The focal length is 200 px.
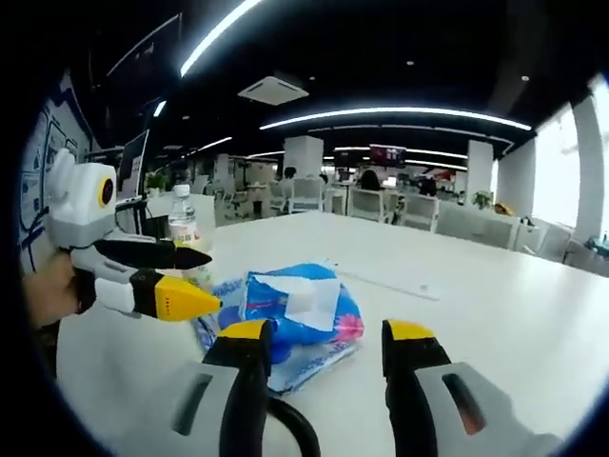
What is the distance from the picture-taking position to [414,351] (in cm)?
6.7

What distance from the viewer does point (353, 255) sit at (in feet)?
1.744

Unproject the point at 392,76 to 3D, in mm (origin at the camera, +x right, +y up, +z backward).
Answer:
(1077, 2320, -2188)

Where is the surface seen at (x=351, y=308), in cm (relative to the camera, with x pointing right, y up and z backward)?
(3.6, -8.7, -21.5)

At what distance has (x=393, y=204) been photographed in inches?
96.12

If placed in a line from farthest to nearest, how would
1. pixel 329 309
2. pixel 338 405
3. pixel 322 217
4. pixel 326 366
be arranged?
pixel 322 217
pixel 329 309
pixel 326 366
pixel 338 405

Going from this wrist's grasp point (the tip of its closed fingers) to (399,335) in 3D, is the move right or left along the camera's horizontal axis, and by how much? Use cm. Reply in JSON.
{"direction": "right", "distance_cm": 2.6}

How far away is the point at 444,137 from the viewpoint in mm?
3952

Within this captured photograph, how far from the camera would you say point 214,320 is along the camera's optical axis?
0.215 metres

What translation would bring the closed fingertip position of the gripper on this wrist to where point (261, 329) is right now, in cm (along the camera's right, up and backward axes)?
(-4.2, 0.5, 3.6)

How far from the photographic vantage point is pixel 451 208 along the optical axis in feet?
2.795

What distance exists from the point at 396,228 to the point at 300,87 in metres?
2.972

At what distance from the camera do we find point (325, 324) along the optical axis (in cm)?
19.4

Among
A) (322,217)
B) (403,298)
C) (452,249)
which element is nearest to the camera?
(403,298)

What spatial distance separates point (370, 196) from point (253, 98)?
8.856ft

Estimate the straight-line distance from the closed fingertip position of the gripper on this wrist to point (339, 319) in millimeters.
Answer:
84

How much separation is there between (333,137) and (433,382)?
5576 mm

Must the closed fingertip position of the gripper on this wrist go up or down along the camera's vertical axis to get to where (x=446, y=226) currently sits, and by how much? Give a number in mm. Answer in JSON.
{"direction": "up", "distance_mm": 87}

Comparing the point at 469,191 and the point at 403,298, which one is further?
the point at 469,191

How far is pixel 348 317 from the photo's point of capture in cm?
20.7

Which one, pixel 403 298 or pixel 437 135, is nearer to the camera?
pixel 403 298

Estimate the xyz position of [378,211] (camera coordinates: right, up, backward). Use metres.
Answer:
(0.694, 0.246, -2.331)

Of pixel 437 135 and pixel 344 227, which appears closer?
pixel 344 227

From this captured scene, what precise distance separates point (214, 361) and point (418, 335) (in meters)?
0.092

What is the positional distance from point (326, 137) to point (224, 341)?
561.9 cm

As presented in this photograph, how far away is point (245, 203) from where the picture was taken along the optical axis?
406.9 cm

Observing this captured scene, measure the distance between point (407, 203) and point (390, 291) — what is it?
86.02 inches
